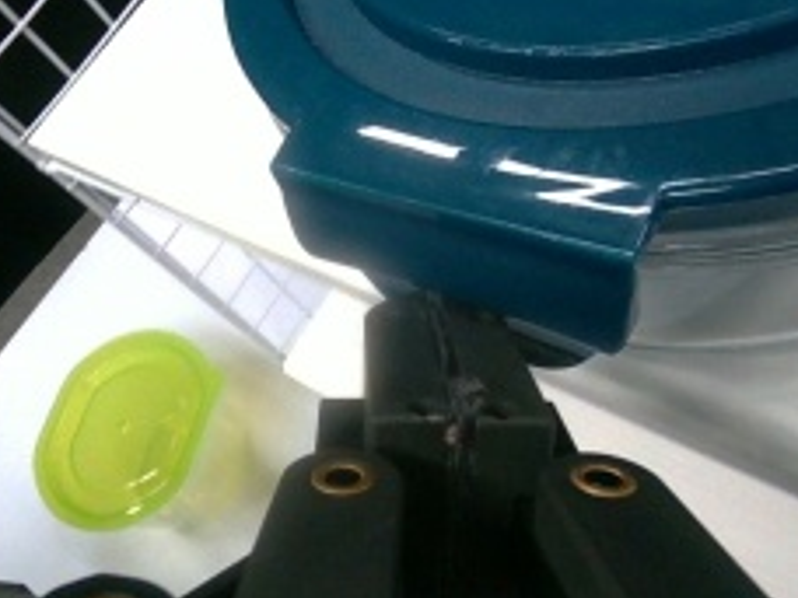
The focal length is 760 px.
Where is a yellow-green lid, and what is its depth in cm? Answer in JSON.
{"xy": [127, 428], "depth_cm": 37.8}
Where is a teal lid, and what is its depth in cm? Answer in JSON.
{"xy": [663, 64], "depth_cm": 8.3}
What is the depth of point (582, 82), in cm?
8.8
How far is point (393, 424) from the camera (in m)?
0.079
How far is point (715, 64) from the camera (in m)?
0.081
